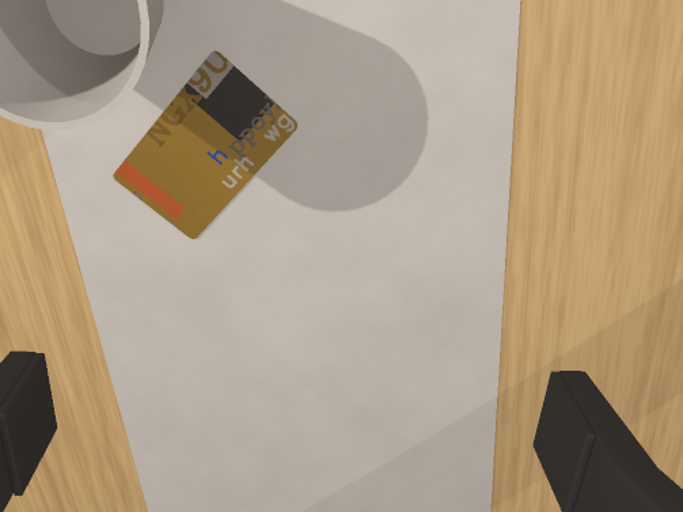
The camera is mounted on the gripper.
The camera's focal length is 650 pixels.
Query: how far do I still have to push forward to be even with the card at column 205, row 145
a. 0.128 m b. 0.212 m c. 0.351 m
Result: b. 0.212 m
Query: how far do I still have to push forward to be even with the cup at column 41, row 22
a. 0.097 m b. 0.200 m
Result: b. 0.200 m
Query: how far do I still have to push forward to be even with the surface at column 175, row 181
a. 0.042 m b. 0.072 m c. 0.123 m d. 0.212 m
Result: d. 0.212 m
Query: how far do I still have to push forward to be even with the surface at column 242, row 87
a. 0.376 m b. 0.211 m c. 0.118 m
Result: b. 0.211 m
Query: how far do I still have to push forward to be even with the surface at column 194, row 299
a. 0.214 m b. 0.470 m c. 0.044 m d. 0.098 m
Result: a. 0.214 m
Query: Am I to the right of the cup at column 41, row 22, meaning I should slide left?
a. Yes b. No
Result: a. Yes
